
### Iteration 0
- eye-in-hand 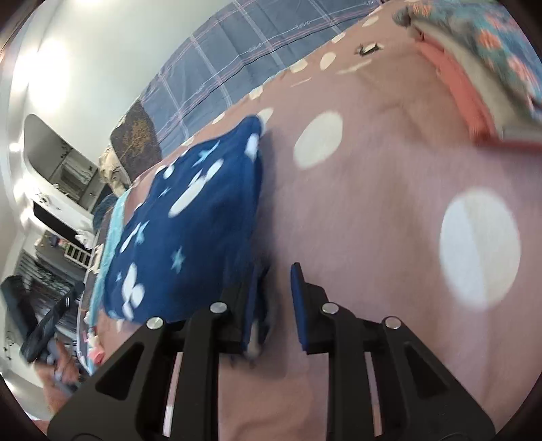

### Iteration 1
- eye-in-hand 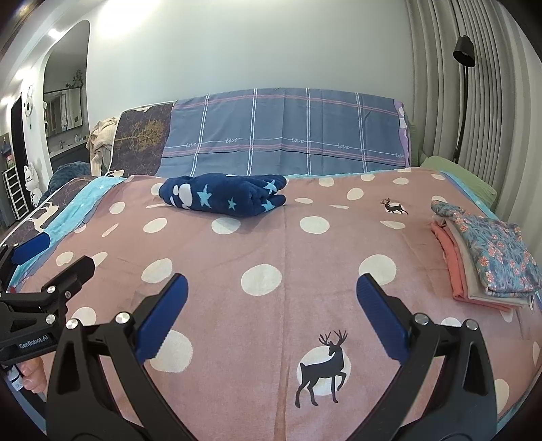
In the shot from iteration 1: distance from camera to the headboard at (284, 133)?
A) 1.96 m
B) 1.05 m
B
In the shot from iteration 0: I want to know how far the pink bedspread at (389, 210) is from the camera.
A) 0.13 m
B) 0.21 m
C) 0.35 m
A
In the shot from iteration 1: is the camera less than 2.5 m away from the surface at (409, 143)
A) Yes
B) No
A
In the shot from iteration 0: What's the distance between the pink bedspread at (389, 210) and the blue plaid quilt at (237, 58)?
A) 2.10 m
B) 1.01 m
B
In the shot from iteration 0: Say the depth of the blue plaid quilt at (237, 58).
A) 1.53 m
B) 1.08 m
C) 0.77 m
C
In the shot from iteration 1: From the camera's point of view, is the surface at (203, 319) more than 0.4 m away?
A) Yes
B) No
B
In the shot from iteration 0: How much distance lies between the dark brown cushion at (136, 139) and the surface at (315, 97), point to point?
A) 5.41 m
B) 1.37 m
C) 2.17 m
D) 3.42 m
B
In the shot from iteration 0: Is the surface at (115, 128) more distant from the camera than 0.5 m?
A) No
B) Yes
B
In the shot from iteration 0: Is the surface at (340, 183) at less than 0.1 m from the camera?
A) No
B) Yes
A
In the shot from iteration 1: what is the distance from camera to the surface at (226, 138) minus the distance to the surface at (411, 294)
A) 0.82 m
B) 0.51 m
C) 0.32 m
A
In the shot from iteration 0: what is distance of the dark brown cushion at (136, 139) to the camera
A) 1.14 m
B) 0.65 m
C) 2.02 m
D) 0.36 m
A
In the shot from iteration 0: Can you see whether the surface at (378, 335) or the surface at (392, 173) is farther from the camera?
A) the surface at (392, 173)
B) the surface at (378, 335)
A
